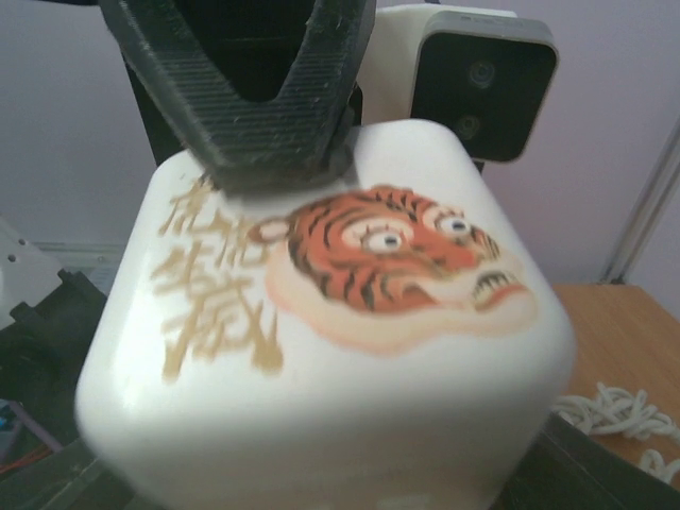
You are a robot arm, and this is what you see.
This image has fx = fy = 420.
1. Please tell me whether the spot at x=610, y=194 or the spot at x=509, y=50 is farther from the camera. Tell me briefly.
The spot at x=610, y=194 is further away.
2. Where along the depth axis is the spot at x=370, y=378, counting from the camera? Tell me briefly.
Roughly 4.0 centimetres from the viewpoint.
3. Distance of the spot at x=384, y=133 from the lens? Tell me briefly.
7.1 centimetres or so.
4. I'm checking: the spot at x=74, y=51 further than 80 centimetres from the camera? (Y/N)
N
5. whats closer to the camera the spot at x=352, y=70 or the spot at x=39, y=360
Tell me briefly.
The spot at x=352, y=70 is closer to the camera.
